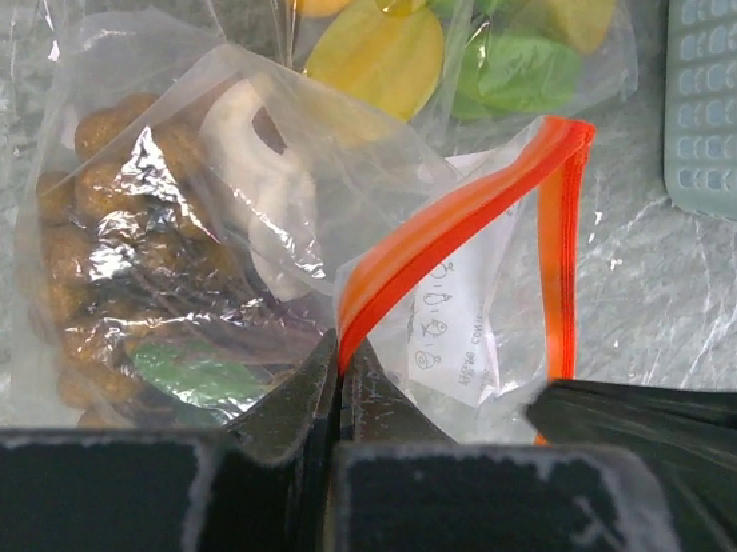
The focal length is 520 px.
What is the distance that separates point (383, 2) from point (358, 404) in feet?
0.737

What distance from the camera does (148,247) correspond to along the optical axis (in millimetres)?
263

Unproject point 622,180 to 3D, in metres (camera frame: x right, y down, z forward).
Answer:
(0.189, -0.071, 0.386)

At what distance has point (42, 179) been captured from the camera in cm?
25.3

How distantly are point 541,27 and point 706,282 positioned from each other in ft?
0.940

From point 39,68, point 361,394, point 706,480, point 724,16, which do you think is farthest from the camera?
point 724,16

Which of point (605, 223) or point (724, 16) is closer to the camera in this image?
point (724, 16)

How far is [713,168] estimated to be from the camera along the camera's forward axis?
0.349 meters

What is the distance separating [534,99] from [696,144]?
0.480 ft

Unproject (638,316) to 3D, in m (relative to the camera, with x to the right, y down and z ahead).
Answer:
(0.219, 0.033, 0.421)

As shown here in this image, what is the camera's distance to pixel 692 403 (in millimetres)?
129

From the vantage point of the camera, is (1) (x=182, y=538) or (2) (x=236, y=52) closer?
(1) (x=182, y=538)

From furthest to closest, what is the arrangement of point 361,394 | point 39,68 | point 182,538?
1. point 39,68
2. point 361,394
3. point 182,538

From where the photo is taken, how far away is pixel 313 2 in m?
0.238

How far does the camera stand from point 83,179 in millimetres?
253

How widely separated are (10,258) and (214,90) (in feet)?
0.434

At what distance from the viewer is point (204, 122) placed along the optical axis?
0.264 meters

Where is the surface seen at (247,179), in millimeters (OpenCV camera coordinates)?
(-60, -48, 261)

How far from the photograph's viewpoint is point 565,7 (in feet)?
0.943

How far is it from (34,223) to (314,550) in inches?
9.95

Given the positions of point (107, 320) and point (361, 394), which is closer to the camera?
point (361, 394)

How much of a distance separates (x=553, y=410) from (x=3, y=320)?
0.869ft

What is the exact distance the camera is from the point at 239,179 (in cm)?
26.1
